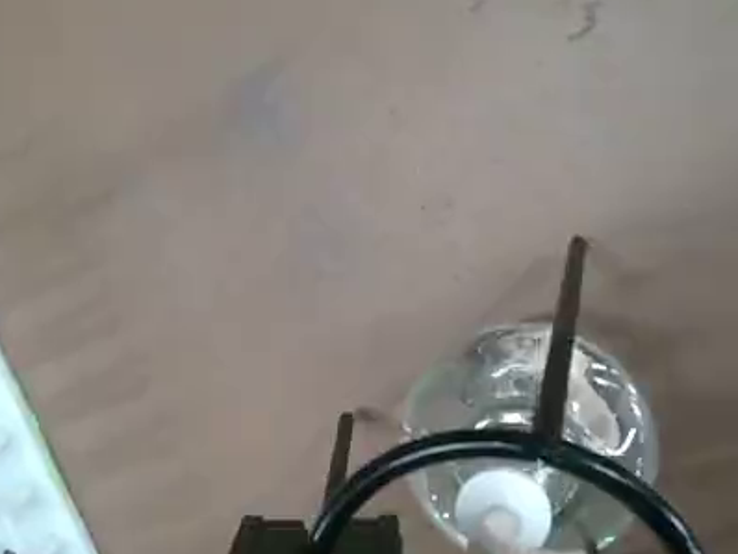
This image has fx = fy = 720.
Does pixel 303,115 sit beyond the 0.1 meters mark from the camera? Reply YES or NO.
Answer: YES
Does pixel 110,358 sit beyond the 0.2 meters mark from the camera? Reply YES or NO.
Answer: YES
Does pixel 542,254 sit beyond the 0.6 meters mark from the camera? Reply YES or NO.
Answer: NO
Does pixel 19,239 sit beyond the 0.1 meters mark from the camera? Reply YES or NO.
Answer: YES
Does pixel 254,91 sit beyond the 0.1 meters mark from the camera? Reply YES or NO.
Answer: YES
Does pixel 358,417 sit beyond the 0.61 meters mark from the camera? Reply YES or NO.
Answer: NO
